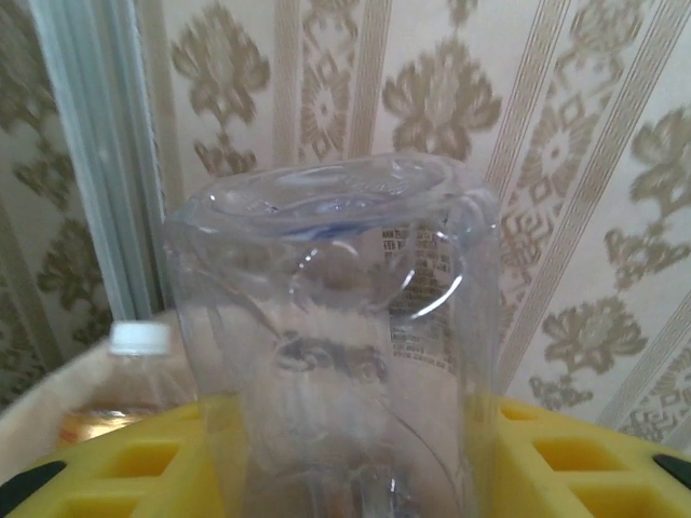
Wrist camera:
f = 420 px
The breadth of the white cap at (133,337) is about 18 mm.
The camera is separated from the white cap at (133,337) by 226 mm.
